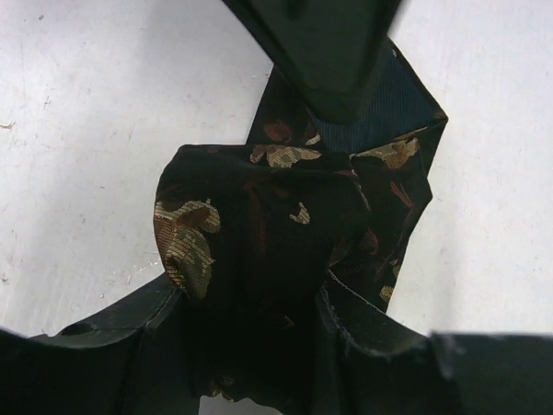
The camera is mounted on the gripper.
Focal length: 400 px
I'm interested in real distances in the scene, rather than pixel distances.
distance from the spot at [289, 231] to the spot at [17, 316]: 12 centimetres
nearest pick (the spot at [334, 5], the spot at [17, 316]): the spot at [334, 5]
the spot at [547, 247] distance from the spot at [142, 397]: 18 centimetres
